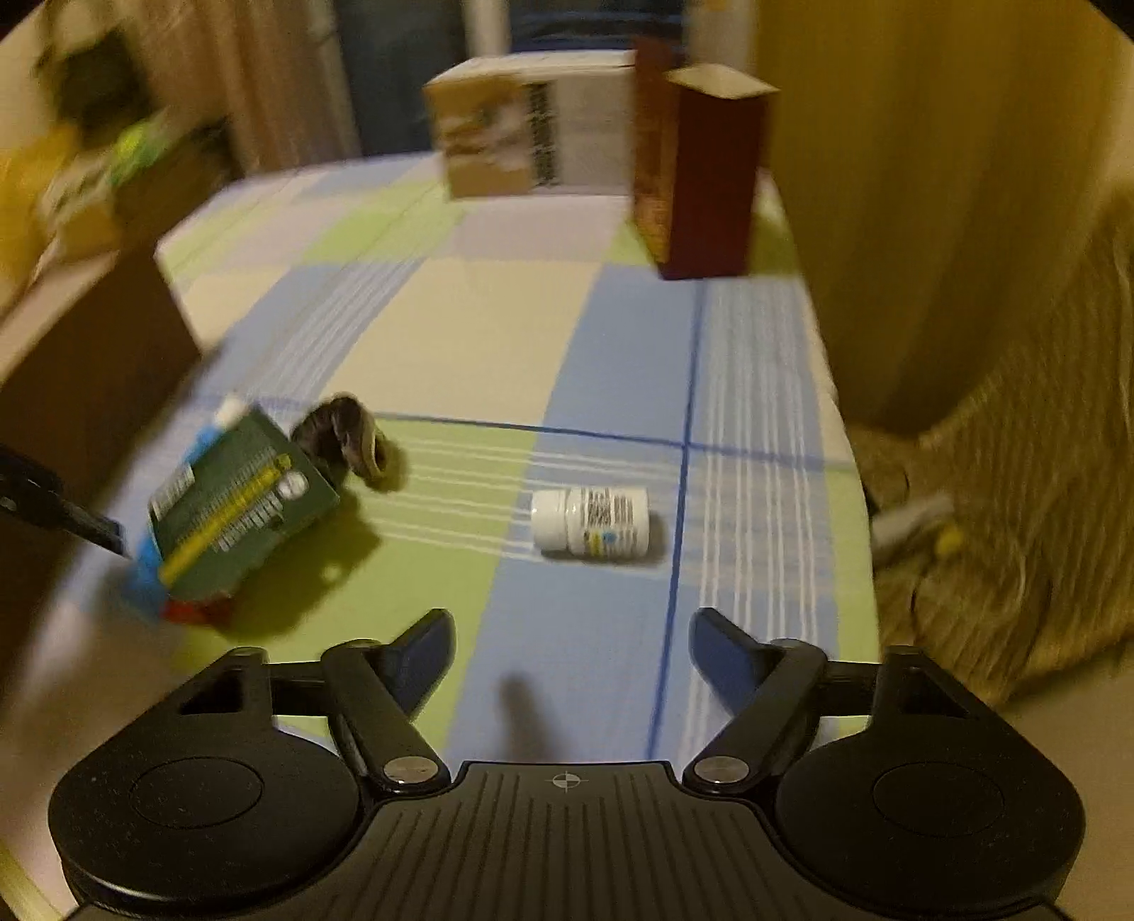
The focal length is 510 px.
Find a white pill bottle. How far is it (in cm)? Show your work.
Pixel: (592, 522)
Edge pixels: (531, 523), (650, 524)
Size in pixels = sqrt((650 - 531)^2 + (524 - 523)^2) = 119 px
Actual size: about 4.7 cm
Distance = focal length * actual size / size in pixels = 510 * 4.7 / 119 = 20.1 cm
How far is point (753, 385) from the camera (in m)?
0.267
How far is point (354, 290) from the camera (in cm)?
35.1
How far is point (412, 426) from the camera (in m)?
0.263
